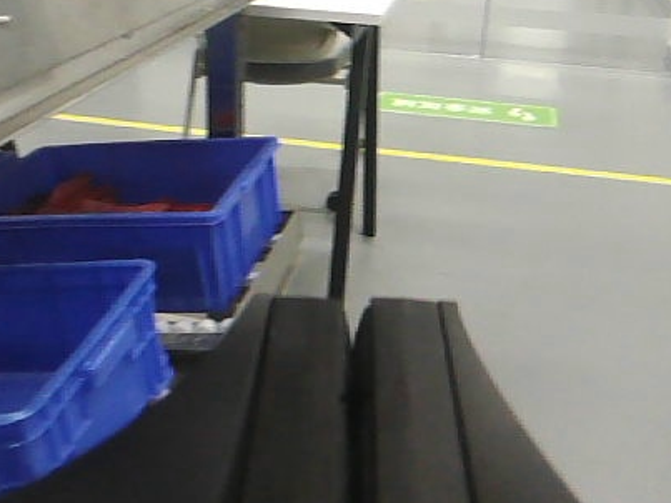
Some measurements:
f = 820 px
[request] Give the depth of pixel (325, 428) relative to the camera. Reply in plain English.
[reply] In camera coordinates, pixel (325, 428) has a depth of 9.3 cm.
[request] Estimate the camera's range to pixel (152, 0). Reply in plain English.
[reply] Along the camera's viewing axis, pixel (152, 0) is 80.5 cm out.
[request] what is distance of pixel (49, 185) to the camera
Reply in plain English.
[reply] The depth of pixel (49, 185) is 139.9 cm.
